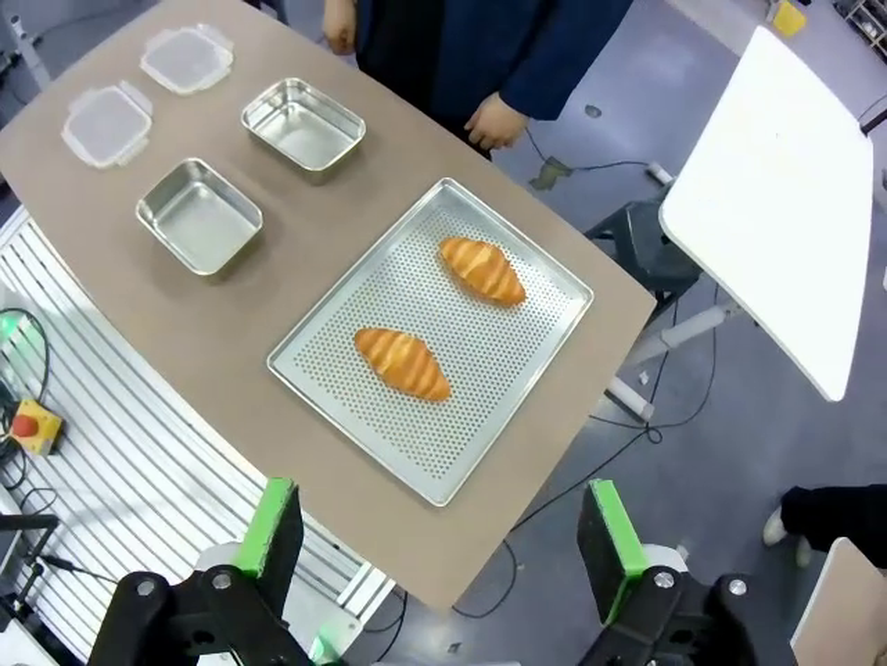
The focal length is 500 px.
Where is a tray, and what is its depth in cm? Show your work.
Position in the image: (494, 350)
Edges: (352, 267), (519, 404)
Apparent size = √((519 − 352)² + (404 − 267)²) = 216 px
True size ≈ 30.9 cm
Depth = focal length × true size ÷ apparent size = 500 × 30.9 ÷ 216 = 71.5 cm
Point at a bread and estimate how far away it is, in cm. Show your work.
Position in the image: (398, 357)
Edges: (355, 338), (448, 384)
Apparent size = √((448 − 355)² + (384 − 338)²) = 104 px
True size ≈ 13.8 cm
Depth = focal length × true size ÷ apparent size = 500 × 13.8 ÷ 104 = 66.3 cm
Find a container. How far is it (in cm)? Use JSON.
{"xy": [204, 221], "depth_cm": 68.6}
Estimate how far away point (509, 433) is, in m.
0.69
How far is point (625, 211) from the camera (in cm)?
142.4
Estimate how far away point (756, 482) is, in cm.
174.7
